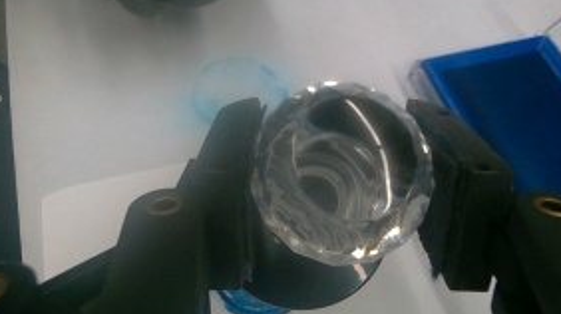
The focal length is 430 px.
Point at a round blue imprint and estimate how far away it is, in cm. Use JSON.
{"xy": [235, 78], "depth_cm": 22.6}
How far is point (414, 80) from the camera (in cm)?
23.5
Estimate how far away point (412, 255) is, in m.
0.189
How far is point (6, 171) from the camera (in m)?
0.226
